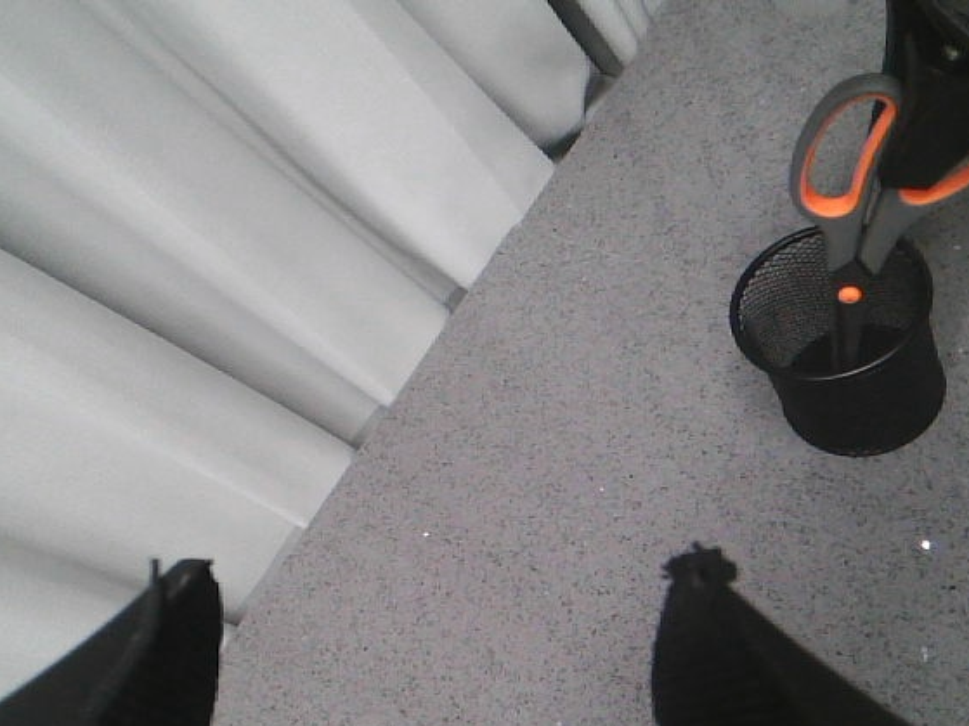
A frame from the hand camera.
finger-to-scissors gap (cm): 35.4
